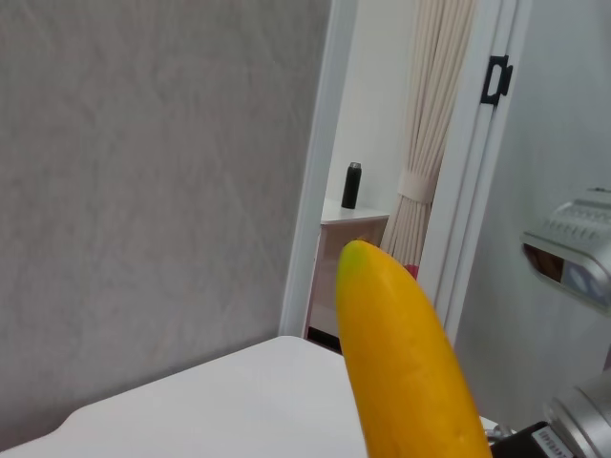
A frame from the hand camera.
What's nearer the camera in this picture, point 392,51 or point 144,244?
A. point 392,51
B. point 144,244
B
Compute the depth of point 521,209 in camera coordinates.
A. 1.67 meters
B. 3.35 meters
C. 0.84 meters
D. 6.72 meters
A
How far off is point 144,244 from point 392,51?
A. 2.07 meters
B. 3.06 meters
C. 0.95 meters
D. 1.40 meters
A
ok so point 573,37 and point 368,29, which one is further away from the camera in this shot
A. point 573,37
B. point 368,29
B
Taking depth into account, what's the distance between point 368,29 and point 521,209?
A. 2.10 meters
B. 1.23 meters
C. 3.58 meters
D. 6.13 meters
B
